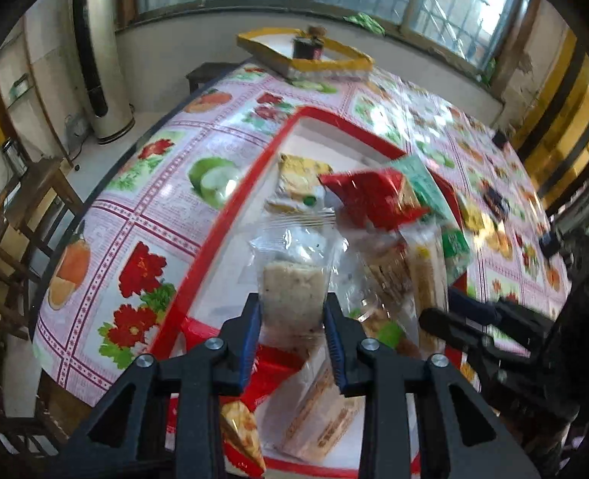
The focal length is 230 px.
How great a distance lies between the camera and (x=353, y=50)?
0.357m

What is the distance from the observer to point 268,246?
154 mm

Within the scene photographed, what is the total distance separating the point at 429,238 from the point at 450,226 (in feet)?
0.141

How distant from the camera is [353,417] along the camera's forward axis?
4.34 inches

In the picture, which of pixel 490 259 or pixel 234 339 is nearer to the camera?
pixel 234 339

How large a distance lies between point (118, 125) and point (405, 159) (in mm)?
1940

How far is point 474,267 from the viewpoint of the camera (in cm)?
22.8

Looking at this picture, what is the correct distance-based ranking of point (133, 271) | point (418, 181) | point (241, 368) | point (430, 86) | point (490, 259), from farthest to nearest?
point (430, 86) > point (490, 259) > point (418, 181) > point (133, 271) > point (241, 368)

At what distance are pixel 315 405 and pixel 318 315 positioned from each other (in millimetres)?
58

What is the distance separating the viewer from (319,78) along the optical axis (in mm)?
321

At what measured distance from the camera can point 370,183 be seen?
164mm

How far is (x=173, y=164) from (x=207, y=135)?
4.8 centimetres

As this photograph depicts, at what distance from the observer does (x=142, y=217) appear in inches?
5.92

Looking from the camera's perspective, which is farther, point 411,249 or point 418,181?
point 418,181

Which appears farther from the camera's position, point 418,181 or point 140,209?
point 418,181

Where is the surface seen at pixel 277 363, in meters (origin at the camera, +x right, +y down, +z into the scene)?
(-0.009, 0.067, 0.115)

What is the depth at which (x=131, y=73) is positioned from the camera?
3.691ft

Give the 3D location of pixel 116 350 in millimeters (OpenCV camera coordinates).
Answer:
(-119, 74, 109)

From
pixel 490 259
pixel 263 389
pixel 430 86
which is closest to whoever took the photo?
pixel 263 389

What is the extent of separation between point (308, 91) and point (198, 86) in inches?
43.67

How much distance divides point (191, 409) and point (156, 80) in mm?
1951

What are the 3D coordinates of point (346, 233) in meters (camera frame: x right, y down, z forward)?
(0.041, -0.004, 0.183)

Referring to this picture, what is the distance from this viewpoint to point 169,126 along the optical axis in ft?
0.695
